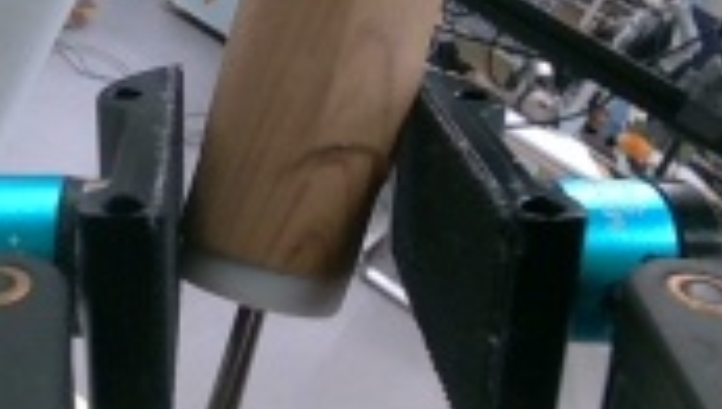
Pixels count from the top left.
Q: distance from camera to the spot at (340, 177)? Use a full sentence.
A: The estimated depth of the spot at (340, 177) from the camera is 10.2 cm.
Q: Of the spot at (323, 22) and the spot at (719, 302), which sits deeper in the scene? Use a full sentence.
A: In terms of distance to the camera, between the spot at (323, 22) and the spot at (719, 302) the larger belongs to the spot at (323, 22).
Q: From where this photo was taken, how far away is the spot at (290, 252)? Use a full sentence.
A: From the viewpoint of this photo, the spot at (290, 252) is 10.3 cm away.
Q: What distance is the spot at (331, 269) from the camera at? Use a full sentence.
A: By my estimate, the spot at (331, 269) is 10.6 cm from the camera.
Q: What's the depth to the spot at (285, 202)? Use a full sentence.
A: The photo places the spot at (285, 202) at a depth of 10.1 cm.
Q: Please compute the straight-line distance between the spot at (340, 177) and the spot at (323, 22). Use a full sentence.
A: The spot at (323, 22) lies at a distance from the spot at (340, 177) of about 1.7 cm.
